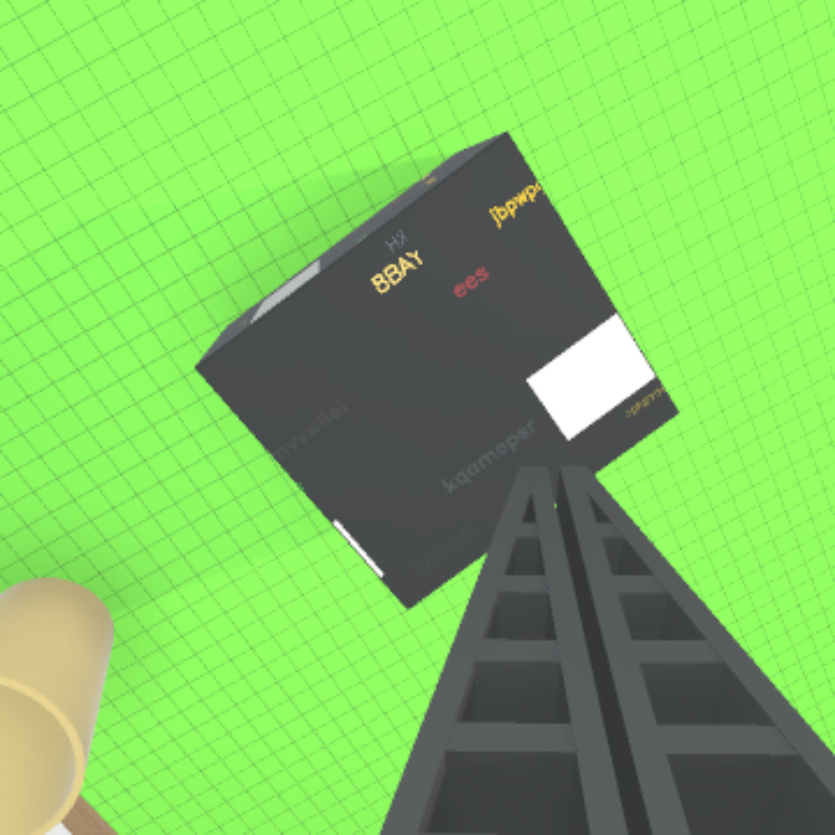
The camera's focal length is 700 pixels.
Question: Does the box @ (439,367) lie closer than 5 centimeters to the tips of the claw?
(A) Yes
(B) No
Answer: B

Question: In this wrist-cam shot, is the surface at (202,309) right of the fingers?
(A) Yes
(B) No
Answer: B

Question: What's the left-right and up-down distance between where the gripper is pointing and the surface at (247,536)?
(A) left 10.8 centimeters, then down 12.7 centimeters
(B) right 10.8 centimeters, then up 12.7 centimeters
(C) right 10.8 centimeters, then down 12.7 centimeters
(D) left 10.8 centimeters, then up 12.7 centimeters
Answer: A

Question: From the fingertips, how far forward (along the gripper axis) is the surface at (247,536)?
(A) 15.0 centimeters
(B) 25.2 centimeters
Answer: A

Question: Identify whether the surface at (175,358) is left or right of the gripper in the image.
(A) left
(B) right
Answer: A

Question: How far should I advance the hand so its fingertips are level with the surface at (202,309)?
(A) 16.9 centimeters
(B) 25.5 centimeters
(C) 11.2 centimeters
Answer: A

